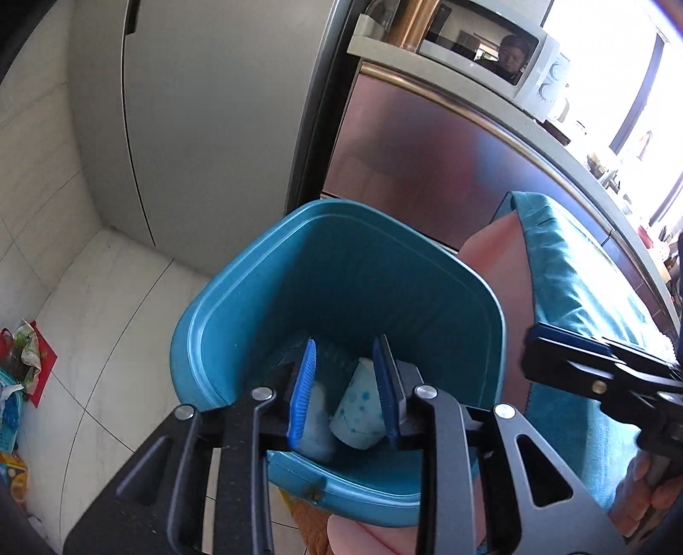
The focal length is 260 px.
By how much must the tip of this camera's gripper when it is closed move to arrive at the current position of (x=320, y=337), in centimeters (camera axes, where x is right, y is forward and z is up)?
(-3.0, 19.2, -4.1)

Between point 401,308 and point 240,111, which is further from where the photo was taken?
point 240,111

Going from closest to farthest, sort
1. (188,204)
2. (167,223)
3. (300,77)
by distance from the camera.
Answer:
(300,77) < (188,204) < (167,223)

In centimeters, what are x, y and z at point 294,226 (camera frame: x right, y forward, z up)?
(-3.7, 19.1, 3.7)

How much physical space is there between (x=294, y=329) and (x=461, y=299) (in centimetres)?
19.5

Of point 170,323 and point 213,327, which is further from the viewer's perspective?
point 170,323

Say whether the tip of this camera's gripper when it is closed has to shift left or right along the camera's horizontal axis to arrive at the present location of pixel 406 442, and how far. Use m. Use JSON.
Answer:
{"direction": "right", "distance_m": 0.019}

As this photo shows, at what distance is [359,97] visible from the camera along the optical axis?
41.1 centimetres

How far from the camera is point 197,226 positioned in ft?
2.120

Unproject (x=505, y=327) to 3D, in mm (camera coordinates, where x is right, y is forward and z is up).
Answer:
(127, 178, -40)

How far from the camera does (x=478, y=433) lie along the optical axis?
2.52 inches

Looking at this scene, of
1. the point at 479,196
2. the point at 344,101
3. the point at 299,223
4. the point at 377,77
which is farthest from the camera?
the point at 479,196

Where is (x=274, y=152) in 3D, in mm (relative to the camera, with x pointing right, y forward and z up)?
(-130, 438, 230)

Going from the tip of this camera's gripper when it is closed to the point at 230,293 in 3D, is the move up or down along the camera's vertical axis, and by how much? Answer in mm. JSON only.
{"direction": "up", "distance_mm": 24}

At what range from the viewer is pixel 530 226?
0.270m

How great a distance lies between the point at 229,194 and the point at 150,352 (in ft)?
1.868

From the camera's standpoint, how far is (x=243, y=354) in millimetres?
213

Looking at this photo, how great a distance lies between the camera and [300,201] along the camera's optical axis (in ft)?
1.973

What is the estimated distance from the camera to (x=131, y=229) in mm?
754

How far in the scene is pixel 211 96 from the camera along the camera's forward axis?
36.1 cm

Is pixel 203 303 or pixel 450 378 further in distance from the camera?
pixel 450 378

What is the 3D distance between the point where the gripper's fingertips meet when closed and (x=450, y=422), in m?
0.076

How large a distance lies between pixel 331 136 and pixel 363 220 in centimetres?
38.4

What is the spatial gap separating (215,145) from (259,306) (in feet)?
1.405

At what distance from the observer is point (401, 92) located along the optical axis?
0.382 m

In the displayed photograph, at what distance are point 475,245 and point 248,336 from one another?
37.1 cm
